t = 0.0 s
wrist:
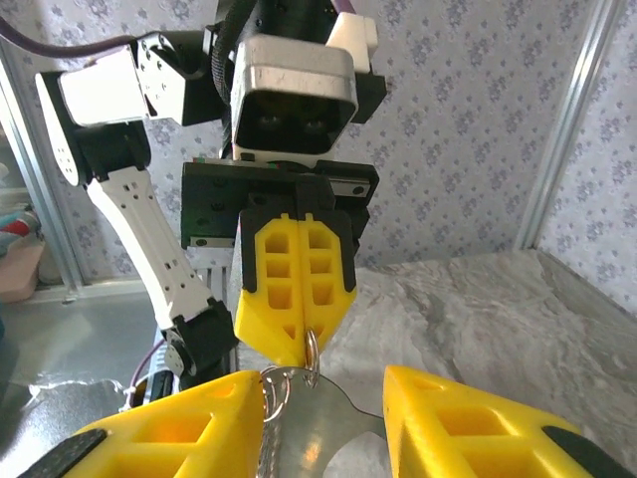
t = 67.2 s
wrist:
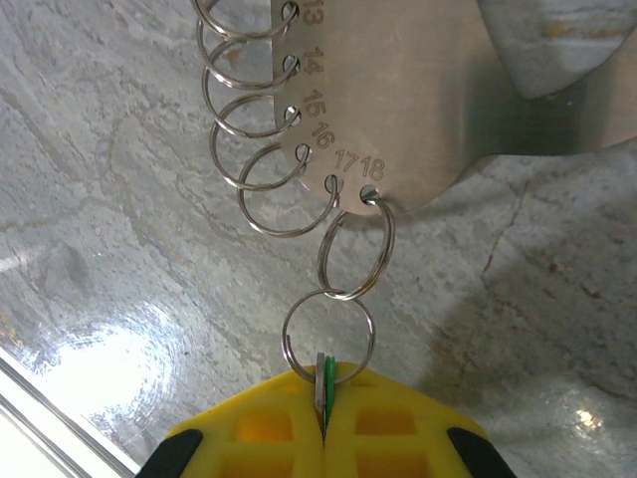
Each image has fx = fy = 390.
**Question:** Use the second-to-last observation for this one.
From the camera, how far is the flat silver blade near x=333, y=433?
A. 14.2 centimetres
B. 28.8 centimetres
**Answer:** A

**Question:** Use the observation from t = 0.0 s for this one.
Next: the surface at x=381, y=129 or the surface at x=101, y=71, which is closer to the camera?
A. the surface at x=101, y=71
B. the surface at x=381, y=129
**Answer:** A

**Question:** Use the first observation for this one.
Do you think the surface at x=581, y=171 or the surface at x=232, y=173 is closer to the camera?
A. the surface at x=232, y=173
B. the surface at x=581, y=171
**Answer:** A

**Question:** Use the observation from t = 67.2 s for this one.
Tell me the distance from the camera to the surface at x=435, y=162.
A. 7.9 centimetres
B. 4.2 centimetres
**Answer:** A

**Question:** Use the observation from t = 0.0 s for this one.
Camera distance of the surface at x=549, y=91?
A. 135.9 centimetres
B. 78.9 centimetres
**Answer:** B

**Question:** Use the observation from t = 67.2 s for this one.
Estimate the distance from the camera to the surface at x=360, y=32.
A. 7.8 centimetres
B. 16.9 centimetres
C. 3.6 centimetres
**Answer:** A

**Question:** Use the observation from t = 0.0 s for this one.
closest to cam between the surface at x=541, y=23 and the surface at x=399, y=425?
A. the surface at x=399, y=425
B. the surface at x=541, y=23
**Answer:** A

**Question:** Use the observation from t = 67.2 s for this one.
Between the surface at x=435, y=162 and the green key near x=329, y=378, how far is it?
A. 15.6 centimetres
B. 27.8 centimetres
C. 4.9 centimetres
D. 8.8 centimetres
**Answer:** C

